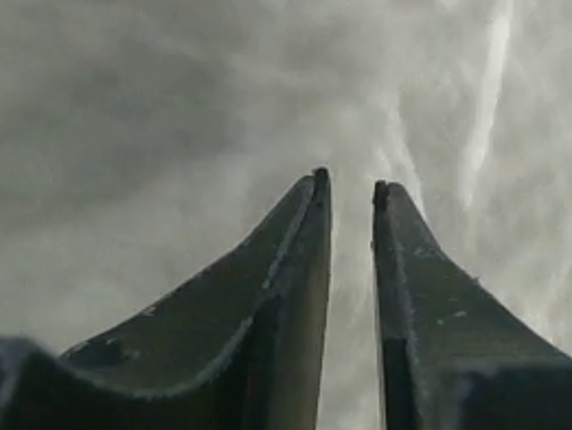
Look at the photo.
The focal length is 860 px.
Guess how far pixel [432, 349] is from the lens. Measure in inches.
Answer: 3.1 in
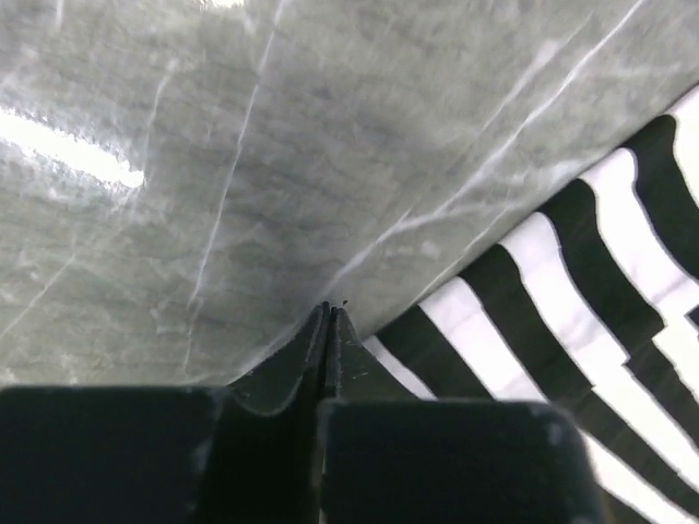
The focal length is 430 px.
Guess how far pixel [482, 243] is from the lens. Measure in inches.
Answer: 6.3 in
